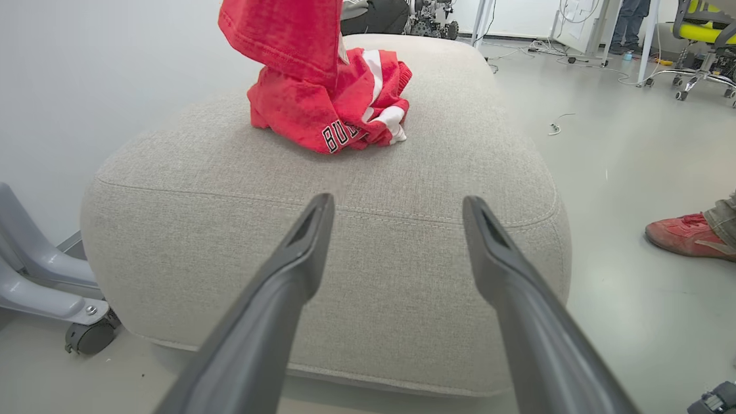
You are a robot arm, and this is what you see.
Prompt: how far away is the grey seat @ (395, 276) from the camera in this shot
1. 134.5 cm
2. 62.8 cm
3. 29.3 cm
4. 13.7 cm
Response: 3

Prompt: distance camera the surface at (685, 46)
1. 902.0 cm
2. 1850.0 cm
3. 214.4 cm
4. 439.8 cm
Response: 3

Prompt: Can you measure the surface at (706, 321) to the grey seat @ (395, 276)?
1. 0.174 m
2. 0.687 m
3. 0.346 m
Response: 2

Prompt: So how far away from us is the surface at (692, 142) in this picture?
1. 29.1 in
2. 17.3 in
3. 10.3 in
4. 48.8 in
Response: 4

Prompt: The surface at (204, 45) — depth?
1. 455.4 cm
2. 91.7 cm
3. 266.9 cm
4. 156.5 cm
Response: 2

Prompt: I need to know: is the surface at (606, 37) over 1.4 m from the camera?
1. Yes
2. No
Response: 1

